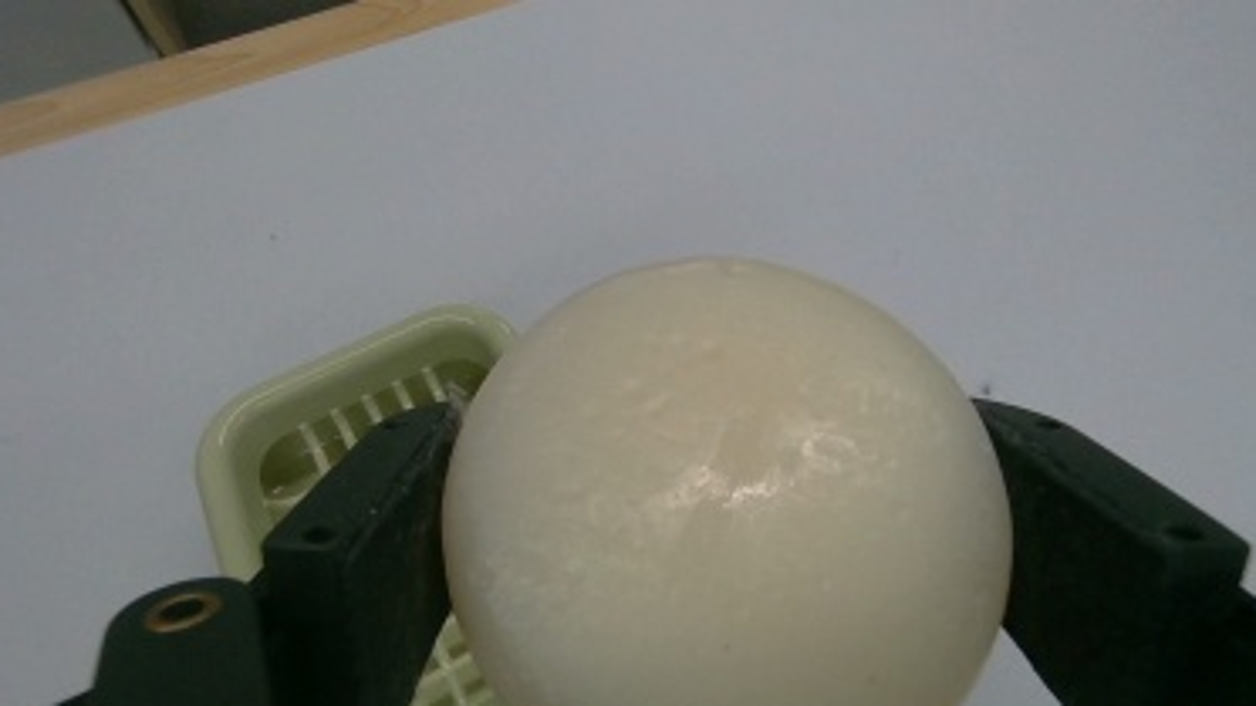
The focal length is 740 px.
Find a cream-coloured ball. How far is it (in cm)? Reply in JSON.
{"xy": [730, 532], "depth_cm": 7.0}
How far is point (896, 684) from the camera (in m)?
0.070
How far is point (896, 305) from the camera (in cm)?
23.4
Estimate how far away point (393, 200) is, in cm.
26.1
